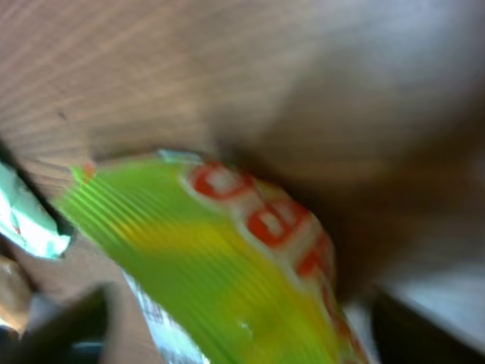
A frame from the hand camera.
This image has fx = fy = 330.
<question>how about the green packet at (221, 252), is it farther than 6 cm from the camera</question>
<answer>yes</answer>
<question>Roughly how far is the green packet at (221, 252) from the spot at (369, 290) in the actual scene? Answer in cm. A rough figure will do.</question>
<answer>Around 7 cm, point to point.</answer>
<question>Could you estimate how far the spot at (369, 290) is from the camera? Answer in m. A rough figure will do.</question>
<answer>I'd say 0.12 m.</answer>
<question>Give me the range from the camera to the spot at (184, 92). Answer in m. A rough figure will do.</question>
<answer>Approximately 0.13 m.</answer>
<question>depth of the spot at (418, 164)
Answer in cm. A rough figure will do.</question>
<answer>9 cm.</answer>
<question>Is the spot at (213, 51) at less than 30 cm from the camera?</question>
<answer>yes</answer>
